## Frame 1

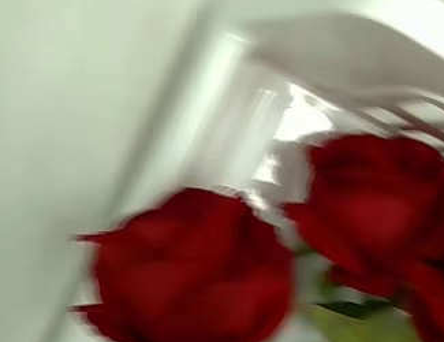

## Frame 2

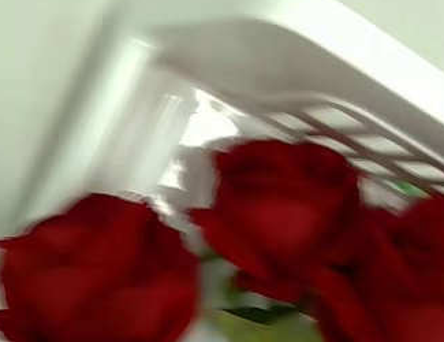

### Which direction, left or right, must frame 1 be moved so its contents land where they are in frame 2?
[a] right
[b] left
b

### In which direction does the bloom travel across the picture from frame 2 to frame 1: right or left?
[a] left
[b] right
b

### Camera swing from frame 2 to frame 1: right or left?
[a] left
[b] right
a

